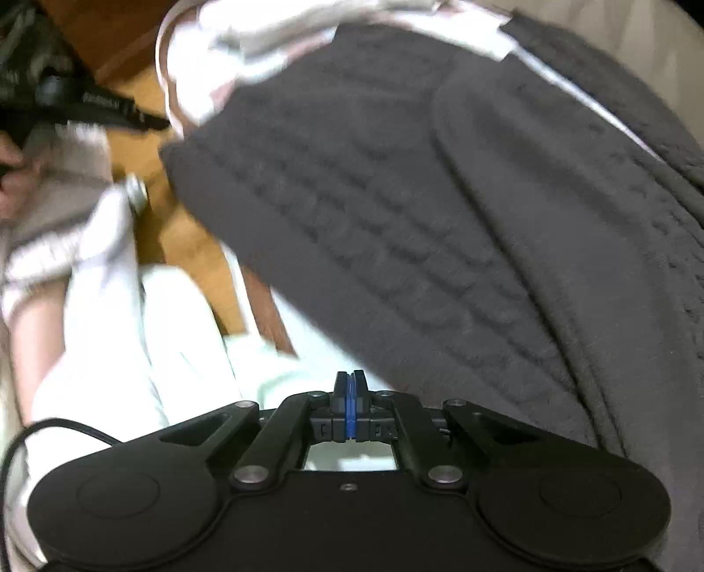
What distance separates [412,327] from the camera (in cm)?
19.5

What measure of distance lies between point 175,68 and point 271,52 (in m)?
0.25

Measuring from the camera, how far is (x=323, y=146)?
0.846 feet

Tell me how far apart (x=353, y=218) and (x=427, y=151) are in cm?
8.5

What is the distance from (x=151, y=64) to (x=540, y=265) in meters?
0.88

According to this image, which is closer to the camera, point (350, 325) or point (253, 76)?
point (350, 325)

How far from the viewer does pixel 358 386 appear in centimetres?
10.5

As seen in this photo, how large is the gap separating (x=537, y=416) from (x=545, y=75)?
1.159 ft

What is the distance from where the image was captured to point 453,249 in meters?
0.20

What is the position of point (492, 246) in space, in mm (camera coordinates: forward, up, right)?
(201, 39, 94)

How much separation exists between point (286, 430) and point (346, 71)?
361 millimetres

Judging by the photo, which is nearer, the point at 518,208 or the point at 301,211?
the point at 518,208

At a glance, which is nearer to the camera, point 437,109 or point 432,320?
point 432,320

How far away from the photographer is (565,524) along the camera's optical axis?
38 millimetres

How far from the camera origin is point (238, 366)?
0.21m

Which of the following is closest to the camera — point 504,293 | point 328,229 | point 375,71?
point 504,293

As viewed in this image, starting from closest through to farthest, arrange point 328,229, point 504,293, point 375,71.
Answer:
1. point 504,293
2. point 328,229
3. point 375,71

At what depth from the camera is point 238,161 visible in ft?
0.91

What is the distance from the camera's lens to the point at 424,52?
0.943ft

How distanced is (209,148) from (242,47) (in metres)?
0.26

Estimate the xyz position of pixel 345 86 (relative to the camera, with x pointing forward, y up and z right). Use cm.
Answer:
(28.3, 22.5, -0.5)

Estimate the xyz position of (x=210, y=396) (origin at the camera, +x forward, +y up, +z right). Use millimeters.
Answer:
(202, -61, -94)

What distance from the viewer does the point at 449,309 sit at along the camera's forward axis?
195 millimetres
